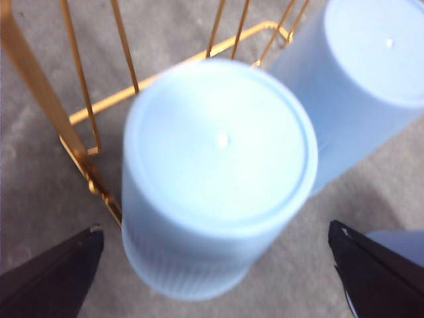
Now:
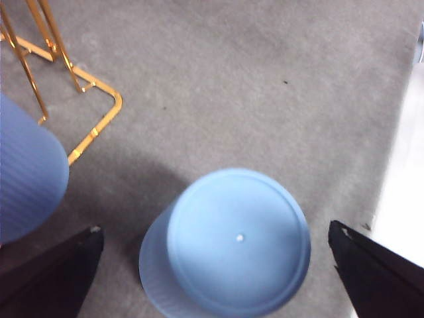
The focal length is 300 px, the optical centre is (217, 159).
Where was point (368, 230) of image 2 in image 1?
out of view
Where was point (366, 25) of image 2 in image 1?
out of view
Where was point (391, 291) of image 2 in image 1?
on the gripper
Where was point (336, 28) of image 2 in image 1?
out of view
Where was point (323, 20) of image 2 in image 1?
out of view
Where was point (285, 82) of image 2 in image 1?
out of view
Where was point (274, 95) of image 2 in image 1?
out of view
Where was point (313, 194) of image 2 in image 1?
out of view
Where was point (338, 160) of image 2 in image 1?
out of view
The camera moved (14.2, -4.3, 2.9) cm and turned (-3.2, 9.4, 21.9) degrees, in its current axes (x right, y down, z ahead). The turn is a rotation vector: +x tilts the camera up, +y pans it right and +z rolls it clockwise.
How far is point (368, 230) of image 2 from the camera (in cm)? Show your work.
Same point in image 1: out of view, so can't triangulate
Depth ≈ 26.6 cm
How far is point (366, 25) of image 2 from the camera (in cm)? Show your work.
Same point in image 1: out of view, so can't triangulate
Depth ≈ 37.3 cm
